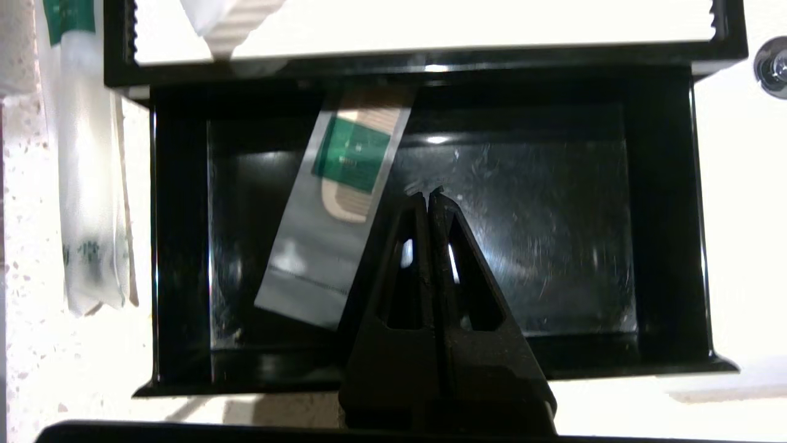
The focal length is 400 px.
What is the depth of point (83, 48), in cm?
19.0
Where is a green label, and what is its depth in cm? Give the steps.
Position in the image: (354, 154)
Endpoints: (321, 143), (381, 165)
Size in the image = √((381 - 321)² + (165 - 143)²) = 64 px
Actual size ≈ 2.9 cm
Depth = focal length · actual size / size in the image = 400 · 2.9 / 64 = 18.1 cm
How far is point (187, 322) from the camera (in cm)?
17.0
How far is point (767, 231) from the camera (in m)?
0.199
